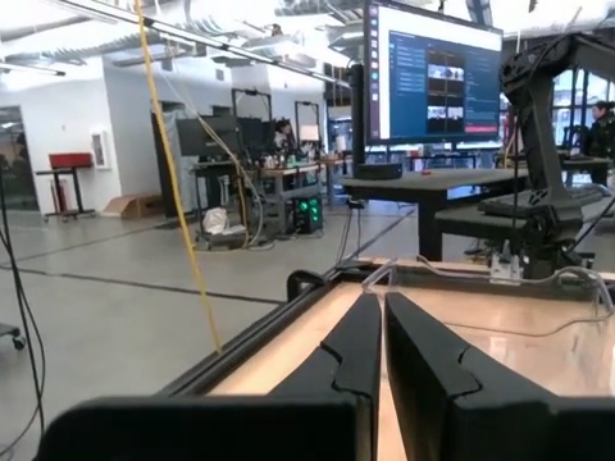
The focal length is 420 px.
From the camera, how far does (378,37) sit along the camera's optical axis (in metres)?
1.228

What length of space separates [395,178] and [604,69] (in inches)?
36.47

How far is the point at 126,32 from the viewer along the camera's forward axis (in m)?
5.806

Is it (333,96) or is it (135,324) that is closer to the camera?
(135,324)

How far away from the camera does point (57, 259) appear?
492.6 centimetres

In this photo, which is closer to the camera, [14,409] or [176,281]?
[14,409]

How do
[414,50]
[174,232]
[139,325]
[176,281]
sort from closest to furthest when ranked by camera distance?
1. [414,50]
2. [139,325]
3. [176,281]
4. [174,232]

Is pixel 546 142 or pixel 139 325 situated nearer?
pixel 546 142

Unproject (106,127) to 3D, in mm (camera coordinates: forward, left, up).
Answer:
(6288, 2916, 1507)

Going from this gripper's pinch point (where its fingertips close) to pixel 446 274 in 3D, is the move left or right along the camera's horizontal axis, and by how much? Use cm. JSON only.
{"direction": "right", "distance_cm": 24.0}

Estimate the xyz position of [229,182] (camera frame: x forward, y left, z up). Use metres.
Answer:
(5.510, 0.996, 0.625)

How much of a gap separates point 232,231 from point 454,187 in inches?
172.55

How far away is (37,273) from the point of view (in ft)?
14.573

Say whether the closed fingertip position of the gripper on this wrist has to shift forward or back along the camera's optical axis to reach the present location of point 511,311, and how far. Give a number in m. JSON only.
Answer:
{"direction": "forward", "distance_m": 0.520}

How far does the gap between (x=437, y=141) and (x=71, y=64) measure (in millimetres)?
6436

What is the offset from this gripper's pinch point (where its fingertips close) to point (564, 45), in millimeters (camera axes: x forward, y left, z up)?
(482, -366, 298)

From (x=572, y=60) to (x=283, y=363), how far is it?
60.4cm

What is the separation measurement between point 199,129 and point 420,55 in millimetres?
4186

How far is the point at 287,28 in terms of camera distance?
564.1 cm

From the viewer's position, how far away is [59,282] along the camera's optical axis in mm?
4039

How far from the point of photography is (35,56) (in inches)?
236.58

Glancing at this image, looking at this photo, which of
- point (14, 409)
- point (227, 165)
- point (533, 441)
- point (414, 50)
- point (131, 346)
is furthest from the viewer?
point (227, 165)

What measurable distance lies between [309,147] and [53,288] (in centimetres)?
341.7

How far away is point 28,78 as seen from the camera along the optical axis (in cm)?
619.3

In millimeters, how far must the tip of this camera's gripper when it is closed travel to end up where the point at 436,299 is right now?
643

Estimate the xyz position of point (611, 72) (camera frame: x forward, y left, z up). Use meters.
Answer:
(0.528, -0.412, 0.215)

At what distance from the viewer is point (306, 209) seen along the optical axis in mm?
5439
